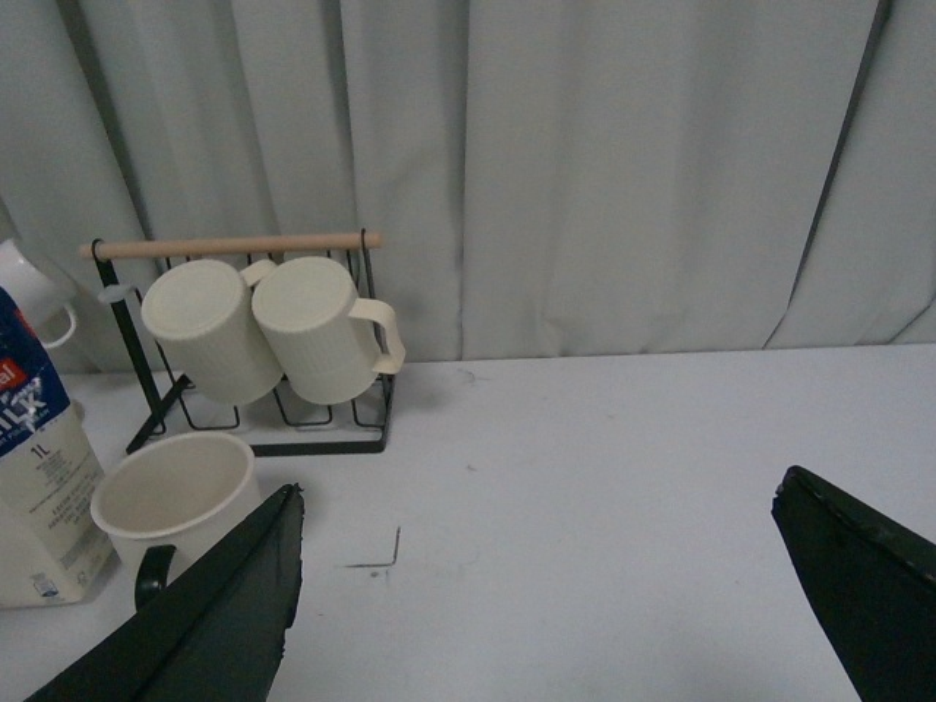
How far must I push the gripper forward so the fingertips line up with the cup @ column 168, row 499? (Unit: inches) About 8.8 in
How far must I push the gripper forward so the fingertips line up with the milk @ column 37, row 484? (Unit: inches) About 6.9 in
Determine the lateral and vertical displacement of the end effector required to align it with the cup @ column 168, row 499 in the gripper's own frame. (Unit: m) Left 0.219 m and down 0.219 m
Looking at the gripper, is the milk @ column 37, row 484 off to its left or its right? Left
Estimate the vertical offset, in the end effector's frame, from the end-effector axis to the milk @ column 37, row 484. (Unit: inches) Down 6.3 in
